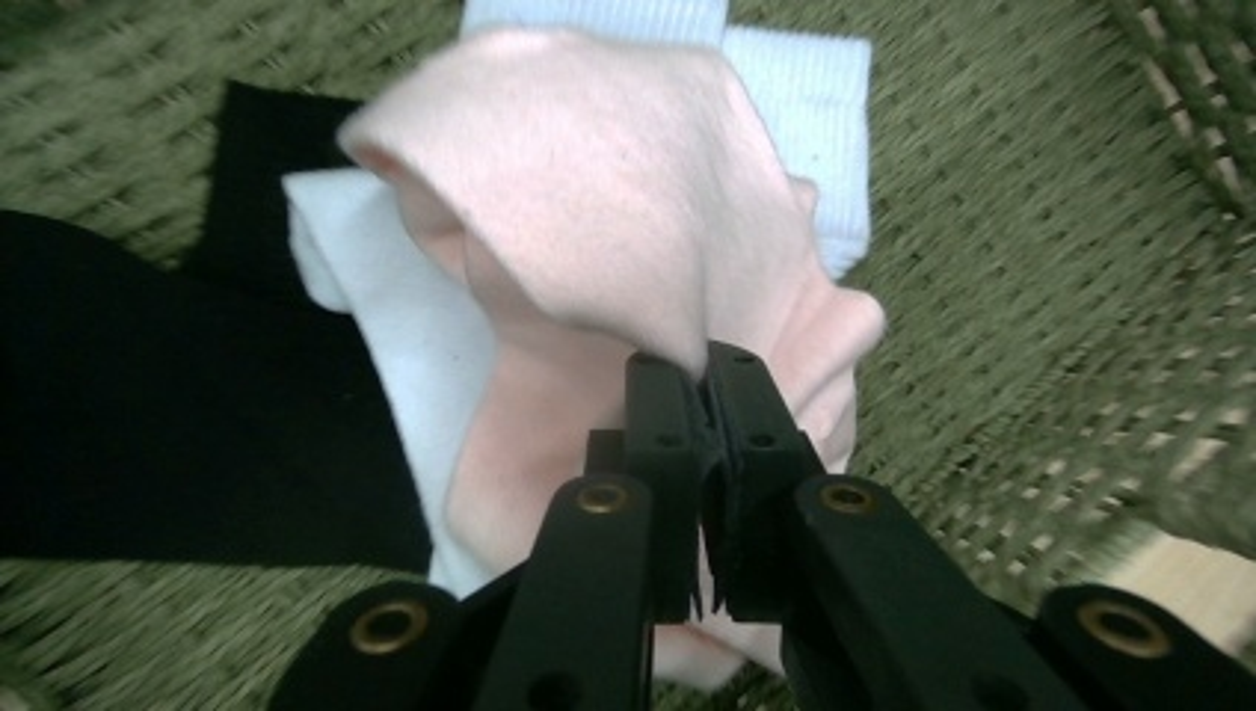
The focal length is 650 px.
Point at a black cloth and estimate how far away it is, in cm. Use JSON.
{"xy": [202, 445], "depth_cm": 15.0}
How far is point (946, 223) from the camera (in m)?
0.207
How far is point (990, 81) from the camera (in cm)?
21.1
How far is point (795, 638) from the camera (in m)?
0.076
